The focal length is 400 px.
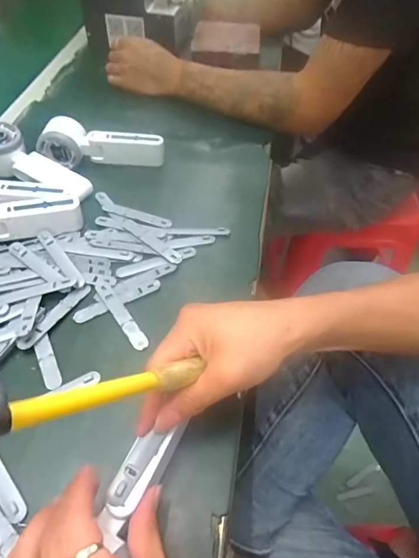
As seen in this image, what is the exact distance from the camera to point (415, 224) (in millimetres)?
921

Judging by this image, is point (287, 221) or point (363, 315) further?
point (287, 221)

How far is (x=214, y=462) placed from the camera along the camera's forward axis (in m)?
0.331

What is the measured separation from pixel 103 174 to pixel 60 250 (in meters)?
0.155

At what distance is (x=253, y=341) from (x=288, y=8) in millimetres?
841

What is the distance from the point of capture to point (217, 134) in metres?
0.625

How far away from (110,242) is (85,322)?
0.106m

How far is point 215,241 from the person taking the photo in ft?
1.594

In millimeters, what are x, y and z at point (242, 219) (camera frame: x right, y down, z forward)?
(41, -74, 500)

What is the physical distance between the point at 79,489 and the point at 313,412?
25.5 cm

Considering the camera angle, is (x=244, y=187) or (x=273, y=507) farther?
(x=244, y=187)

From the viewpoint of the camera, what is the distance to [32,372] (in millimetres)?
381

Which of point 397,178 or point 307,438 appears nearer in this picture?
point 307,438

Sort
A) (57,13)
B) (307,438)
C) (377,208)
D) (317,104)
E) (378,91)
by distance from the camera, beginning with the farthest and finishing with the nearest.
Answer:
(57,13) → (377,208) → (378,91) → (317,104) → (307,438)

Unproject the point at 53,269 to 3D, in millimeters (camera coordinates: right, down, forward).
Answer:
(-170, -11, 440)

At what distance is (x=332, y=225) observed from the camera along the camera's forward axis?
0.851 metres

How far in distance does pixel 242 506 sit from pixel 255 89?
1.838 feet

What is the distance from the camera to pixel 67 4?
1413 mm

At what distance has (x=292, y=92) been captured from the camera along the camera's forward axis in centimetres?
60.0

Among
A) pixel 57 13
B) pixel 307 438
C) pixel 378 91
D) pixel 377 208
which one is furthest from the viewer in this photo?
pixel 57 13

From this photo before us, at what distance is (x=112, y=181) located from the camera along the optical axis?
556 mm

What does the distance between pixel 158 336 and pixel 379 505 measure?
860mm

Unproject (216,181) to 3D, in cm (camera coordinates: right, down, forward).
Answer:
(0.9, -13.3, 54.6)
